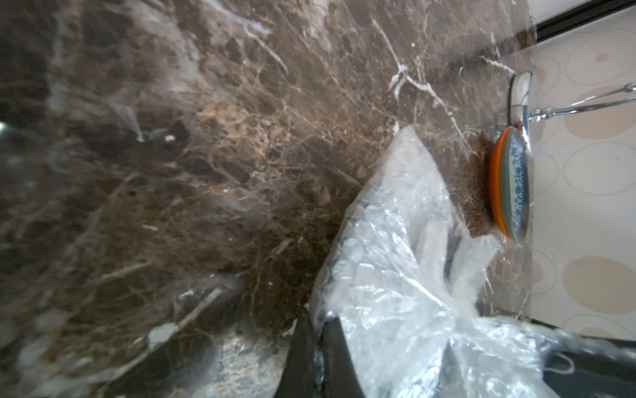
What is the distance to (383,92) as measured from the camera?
0.546 feet

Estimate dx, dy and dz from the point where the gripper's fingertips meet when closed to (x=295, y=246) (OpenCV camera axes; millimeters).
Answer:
(-11, -26, 25)

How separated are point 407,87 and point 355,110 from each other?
0.071 m

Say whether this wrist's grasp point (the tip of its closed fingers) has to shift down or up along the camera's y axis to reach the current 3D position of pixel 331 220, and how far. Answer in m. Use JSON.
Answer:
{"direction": "up", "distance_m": 0.038}

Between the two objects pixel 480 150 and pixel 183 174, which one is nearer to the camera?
pixel 183 174

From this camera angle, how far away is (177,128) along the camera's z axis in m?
0.088

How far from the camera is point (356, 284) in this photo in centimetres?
9.2

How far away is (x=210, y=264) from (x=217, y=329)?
0.027m

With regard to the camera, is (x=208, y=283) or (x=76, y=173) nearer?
(x=76, y=173)

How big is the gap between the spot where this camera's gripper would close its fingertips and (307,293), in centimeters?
3.0

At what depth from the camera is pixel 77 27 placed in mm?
71

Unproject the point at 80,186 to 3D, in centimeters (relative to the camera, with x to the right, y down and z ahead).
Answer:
(-7.6, -0.4, 7.2)

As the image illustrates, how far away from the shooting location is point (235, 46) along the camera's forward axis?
3.98 inches

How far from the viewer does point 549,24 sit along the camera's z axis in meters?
0.520

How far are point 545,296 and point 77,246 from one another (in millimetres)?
776

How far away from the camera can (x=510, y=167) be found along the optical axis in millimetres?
291

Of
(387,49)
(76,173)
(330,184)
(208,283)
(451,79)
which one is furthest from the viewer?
(451,79)

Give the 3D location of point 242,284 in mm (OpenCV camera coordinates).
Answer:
(-33, 37, 104)

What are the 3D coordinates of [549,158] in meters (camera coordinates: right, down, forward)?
(0.555, -0.090, 0.524)

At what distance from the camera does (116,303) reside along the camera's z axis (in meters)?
0.077

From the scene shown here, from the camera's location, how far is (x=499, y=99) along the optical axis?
340mm

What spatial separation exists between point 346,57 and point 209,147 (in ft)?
0.342

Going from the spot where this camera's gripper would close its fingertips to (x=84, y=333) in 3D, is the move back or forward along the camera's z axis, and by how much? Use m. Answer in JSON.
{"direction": "back", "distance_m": 0.023}

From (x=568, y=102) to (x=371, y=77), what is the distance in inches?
25.82

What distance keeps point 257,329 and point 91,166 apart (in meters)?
0.090

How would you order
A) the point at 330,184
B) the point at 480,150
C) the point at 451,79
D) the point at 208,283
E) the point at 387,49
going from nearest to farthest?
the point at 208,283 < the point at 330,184 < the point at 387,49 < the point at 451,79 < the point at 480,150

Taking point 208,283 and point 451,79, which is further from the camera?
point 451,79
